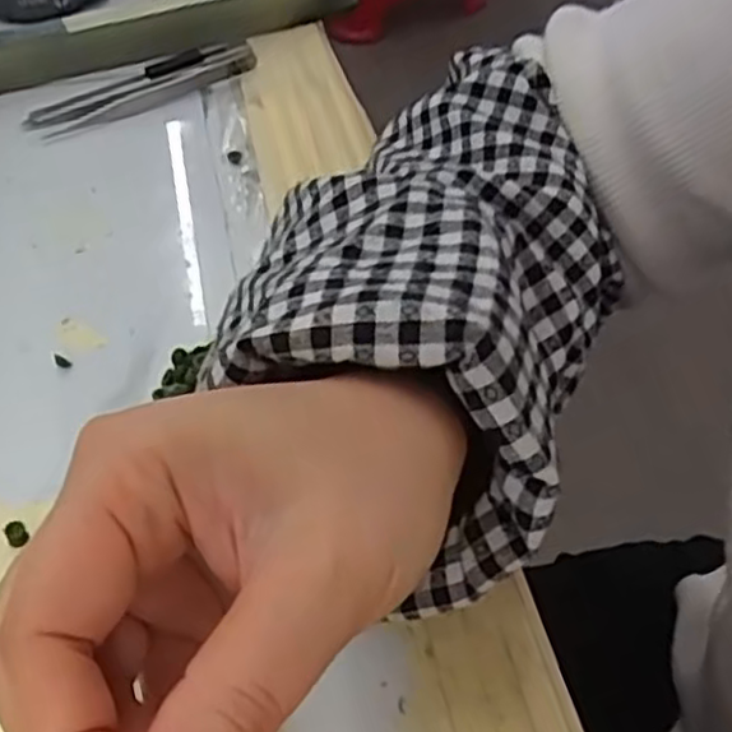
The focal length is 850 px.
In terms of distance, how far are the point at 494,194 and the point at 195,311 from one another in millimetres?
137

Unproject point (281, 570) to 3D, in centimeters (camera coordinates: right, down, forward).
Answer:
(-1.6, 3.9, 15.9)

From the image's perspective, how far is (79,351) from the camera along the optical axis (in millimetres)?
346

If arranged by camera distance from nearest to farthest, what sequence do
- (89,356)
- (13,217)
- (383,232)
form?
(383,232)
(89,356)
(13,217)

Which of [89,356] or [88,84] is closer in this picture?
[89,356]

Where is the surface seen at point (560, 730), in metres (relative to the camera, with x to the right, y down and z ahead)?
(0.057, 0.108, 0.247)

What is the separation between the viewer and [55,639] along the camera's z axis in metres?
0.14

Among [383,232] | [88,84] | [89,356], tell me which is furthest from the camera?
[88,84]

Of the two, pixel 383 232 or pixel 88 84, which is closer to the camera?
pixel 383 232

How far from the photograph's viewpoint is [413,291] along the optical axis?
0.20m

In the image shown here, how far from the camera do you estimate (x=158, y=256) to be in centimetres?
39.2

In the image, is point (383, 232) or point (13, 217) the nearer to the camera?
point (383, 232)

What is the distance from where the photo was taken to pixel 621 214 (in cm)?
33.6

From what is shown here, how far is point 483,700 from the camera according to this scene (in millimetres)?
250

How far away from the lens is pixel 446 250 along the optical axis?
22.0 centimetres

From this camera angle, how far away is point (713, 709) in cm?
38.0

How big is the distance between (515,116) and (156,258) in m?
0.16

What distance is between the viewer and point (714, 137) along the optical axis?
0.29m

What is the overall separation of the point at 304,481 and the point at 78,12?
48.1 centimetres

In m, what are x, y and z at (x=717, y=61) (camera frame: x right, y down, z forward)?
(0.103, -0.088, 0.291)

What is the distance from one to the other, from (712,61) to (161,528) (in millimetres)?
229

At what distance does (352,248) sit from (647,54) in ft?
0.47

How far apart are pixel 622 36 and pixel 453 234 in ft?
0.48
